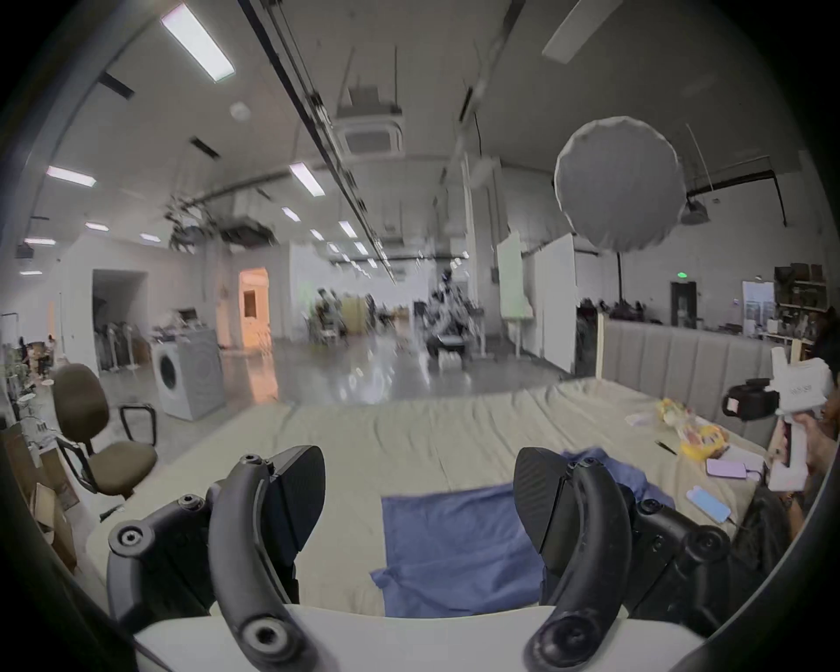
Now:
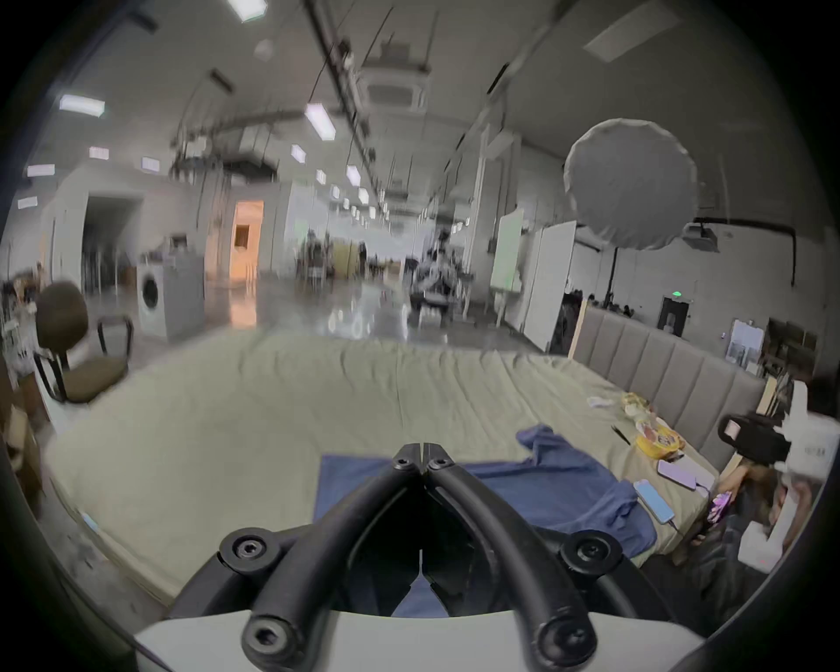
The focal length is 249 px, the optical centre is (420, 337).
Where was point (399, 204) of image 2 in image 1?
[397, 249]
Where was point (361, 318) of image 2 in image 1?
[380, 372]
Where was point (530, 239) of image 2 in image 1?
[531, 260]
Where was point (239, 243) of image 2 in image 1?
[248, 313]
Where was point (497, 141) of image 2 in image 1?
[478, 169]
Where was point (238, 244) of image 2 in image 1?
[248, 314]
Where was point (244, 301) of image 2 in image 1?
[263, 371]
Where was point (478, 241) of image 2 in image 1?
[480, 273]
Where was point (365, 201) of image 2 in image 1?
[363, 252]
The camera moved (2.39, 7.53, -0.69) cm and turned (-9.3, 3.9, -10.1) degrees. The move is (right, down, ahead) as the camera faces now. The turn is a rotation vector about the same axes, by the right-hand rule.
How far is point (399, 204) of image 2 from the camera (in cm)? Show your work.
In image 1: (397, 249)
Lens distortion: too large to triangulate
Depth: about 727.8 cm
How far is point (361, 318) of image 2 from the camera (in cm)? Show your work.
In image 1: (380, 372)
Lens distortion: small
With the camera's turn undone = (380, 372) rotated by (9.3, -3.9, 10.1) degrees = (361, 323)
Shift in y = 323 - 318 = 5 px, too small to triangulate
Depth: about 361.8 cm
